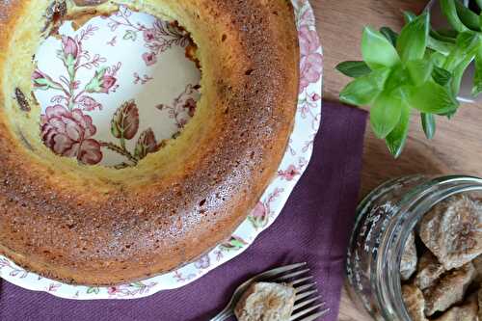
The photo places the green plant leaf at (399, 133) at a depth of forty-nine centimetres.
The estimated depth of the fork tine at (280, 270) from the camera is fifty-eight centimetres.
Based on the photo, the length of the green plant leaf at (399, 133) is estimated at three centimetres.
